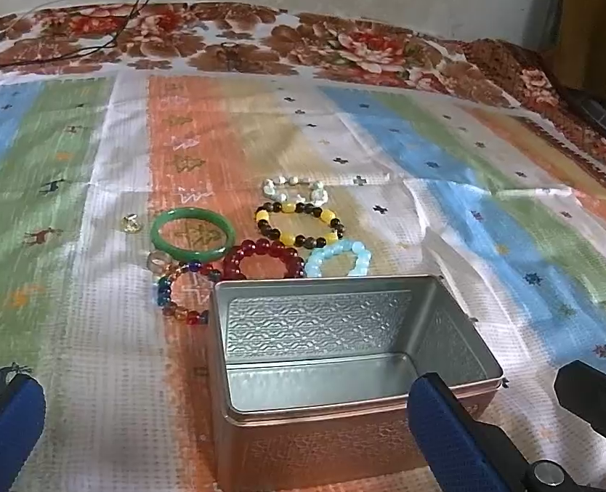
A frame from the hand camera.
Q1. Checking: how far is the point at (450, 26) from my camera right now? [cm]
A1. 122.5 centimetres

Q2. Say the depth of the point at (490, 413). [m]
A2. 0.259 metres

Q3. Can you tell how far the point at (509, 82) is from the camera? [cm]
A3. 113.3 centimetres

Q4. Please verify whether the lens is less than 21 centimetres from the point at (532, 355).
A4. no

